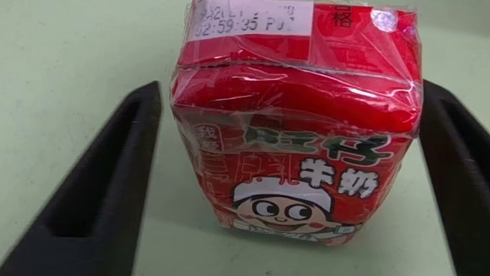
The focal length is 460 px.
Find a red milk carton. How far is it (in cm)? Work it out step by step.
Pixel: (299, 91)
Edges: (172, 108), (416, 131)
Apparent size = sqrt((416 - 172)^2 + (131 - 108)^2) = 245 px
True size ≈ 4.7 cm
Distance from the camera = focal length * true size / apparent size = 460 * 4.7 / 245 = 8.8 cm
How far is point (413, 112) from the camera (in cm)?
8.5
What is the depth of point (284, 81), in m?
0.09
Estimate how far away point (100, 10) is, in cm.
20.8
